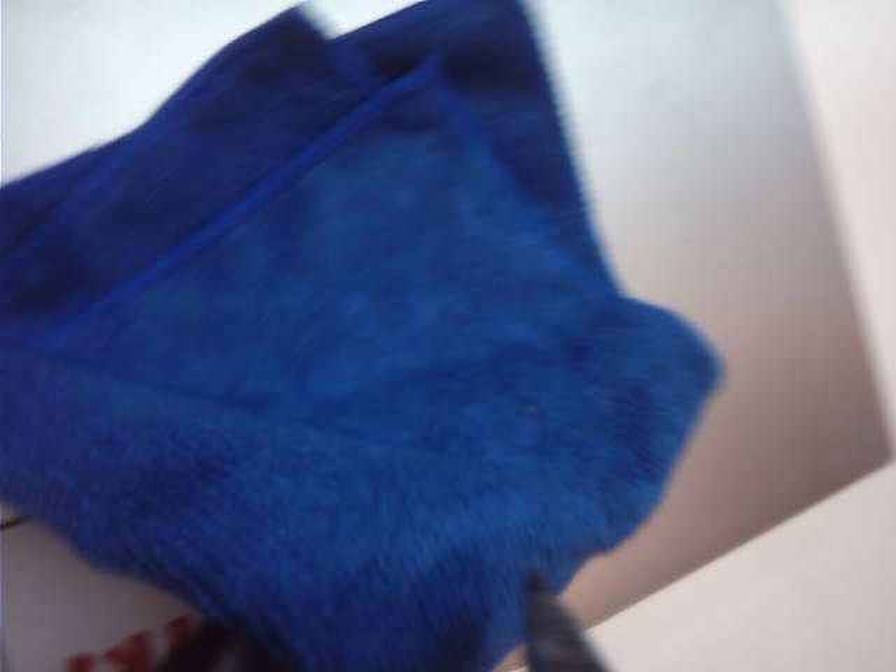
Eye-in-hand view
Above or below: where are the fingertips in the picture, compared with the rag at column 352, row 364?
below
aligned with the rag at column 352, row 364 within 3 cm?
yes
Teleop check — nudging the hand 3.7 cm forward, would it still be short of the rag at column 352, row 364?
yes
